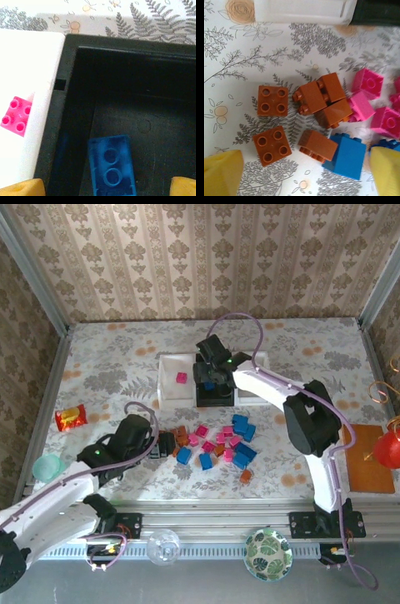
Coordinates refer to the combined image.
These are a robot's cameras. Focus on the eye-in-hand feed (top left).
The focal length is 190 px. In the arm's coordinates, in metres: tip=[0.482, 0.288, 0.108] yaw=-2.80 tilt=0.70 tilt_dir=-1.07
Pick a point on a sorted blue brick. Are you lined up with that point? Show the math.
Sorted blue brick: at (111, 166)
Where the gripper would land if lowered vertically: (117, 178)
Gap right in the picture ≈ -0.005 m
Gap up in the picture ≈ 0.009 m
Picture right, in the arm's axes = (cos(yaw), sin(yaw)) = (cos(-2.80), sin(-2.80)) = (-0.942, -0.335)
Picture up, in the arm's axes = (-sin(yaw), cos(yaw)) = (0.335, -0.942)
Move = gap right × picture right + gap up × picture up = -0.005 × (-0.942, -0.335) + 0.009 × (0.335, -0.942) = (0.008, -0.007) m
New position = tip + move = (0.482, 0.288) + (0.008, -0.007) = (0.490, 0.281) m
Distance to move = √(0.008² + (-0.007)²) = 0.011 m
Lined up (within 0.02 m)? 0.011 < 0.02, so yes
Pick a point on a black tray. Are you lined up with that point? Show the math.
Black tray: at (64, 94)
Where the gripper would land if lowered vertically: (117, 178)
Gap right in the picture ≈ -0.024 m
Gap up in the picture ≈ 0.051 m
Picture right, in the arm's axes = (cos(yaw), sin(yaw)) = (cos(-2.80), sin(-2.80)) = (-0.942, -0.335)
Picture up, in the arm's axes = (-sin(yaw), cos(yaw)) = (0.335, -0.942)
Move = gap right × picture right + gap up × picture up = -0.024 × (-0.942, -0.335) + 0.051 × (0.335, -0.942) = (0.040, -0.040) m
New position = tip + move = (0.482, 0.288) + (0.040, -0.040) = (0.522, 0.248) m
Distance to move = √(0.040² + (-0.040)²) = 0.057 m
Lined up (within 0.02 m)? 0.057 ≥ 0.02, so no
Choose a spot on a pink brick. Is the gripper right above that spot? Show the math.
Pink brick: at (17, 115)
Where the gripper would land if lowered vertically: (117, 178)
Gap right in the picture ≈ -0.089 m
Gap up in the picture ≈ 0.056 m
Picture right, in the arm's axes = (cos(yaw), sin(yaw)) = (cos(-2.80), sin(-2.80)) = (-0.942, -0.335)
Picture up, in the arm's axes = (-sin(yaw), cos(yaw)) = (0.335, -0.942)
Move = gap right × picture right + gap up × picture up = -0.089 × (-0.942, -0.335) + 0.056 × (0.335, -0.942) = (0.103, -0.023) m
New position = tip + move = (0.482, 0.288) + (0.103, -0.023) = (0.585, 0.265) m
Distance to move = √(0.103² + (-0.023)²) = 0.106 m
Lined up (within 0.02 m)? 0.106 ≥ 0.02, so no
